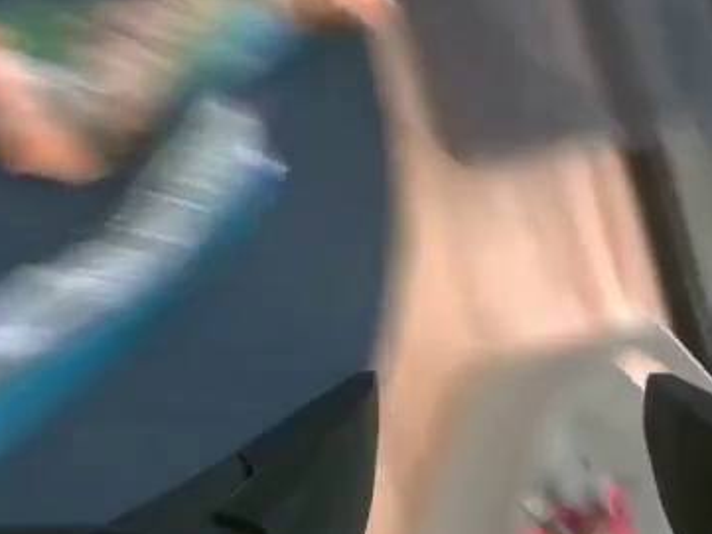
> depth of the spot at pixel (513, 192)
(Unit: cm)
31.3
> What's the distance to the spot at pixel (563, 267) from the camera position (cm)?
33.0
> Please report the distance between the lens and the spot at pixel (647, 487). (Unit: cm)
30.3
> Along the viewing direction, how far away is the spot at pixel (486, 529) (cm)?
21.3
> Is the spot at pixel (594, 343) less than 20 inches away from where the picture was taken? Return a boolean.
True
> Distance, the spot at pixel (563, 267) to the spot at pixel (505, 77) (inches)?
4.7
